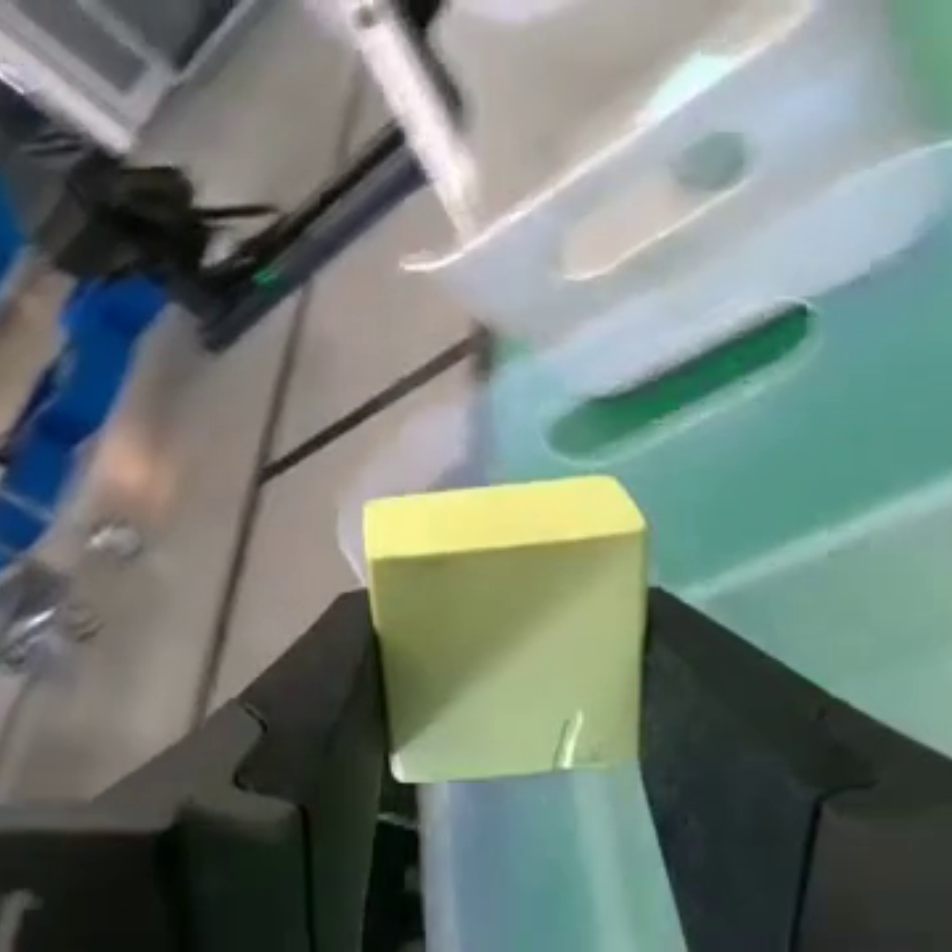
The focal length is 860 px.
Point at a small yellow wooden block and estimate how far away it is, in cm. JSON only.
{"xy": [506, 564], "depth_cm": 9.1}
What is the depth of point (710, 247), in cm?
22.6
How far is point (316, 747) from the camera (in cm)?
6.7
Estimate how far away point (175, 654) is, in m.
2.326
